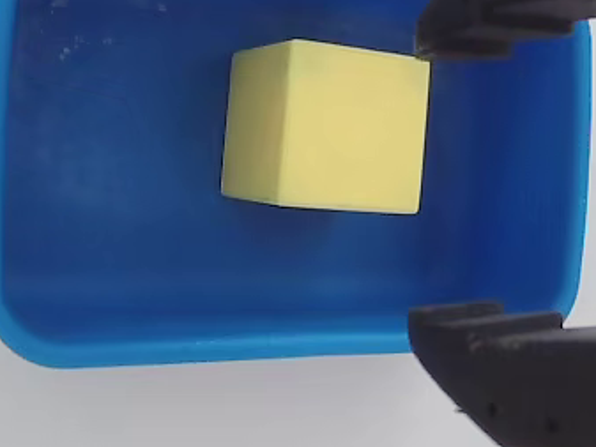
### Compute the depth of the small matte yellow cube in camera coordinates. Use millimeters. Just the number.
232

### Ignore everything else; how wide is the small matte yellow cube? Use millimeters. Just the number.
33

### Tell me how far into the scene the shallow glossy blue plastic bin sits, measured from the camera. Use millimeters. Just the number.
244

